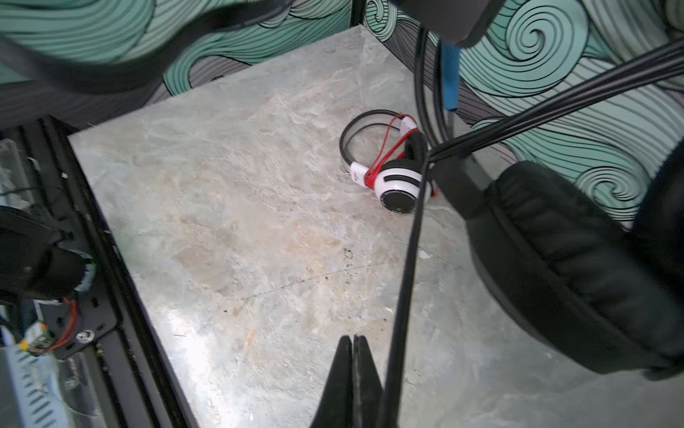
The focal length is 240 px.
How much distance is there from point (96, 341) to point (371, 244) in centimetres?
41.4

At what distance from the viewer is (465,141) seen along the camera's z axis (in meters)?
0.152

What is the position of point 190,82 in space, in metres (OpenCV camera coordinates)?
(-0.376, -0.280, 0.561)

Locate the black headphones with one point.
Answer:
(574, 266)

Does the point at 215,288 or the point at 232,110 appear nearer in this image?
the point at 215,288

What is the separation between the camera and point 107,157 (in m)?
0.434

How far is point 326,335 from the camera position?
0.367 metres

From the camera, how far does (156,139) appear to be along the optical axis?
0.460 meters

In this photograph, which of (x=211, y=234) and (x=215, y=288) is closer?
(x=215, y=288)

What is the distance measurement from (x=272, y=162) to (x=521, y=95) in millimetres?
519

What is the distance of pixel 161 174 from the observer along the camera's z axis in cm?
43.4

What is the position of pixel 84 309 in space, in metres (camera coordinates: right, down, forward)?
(-0.372, 0.129, 0.335)

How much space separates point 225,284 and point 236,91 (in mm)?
394

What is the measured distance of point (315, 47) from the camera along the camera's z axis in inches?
24.68

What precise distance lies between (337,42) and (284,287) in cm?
60.0

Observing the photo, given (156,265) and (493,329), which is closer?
(156,265)

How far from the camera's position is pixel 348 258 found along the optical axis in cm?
41.9

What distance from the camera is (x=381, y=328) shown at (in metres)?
0.381
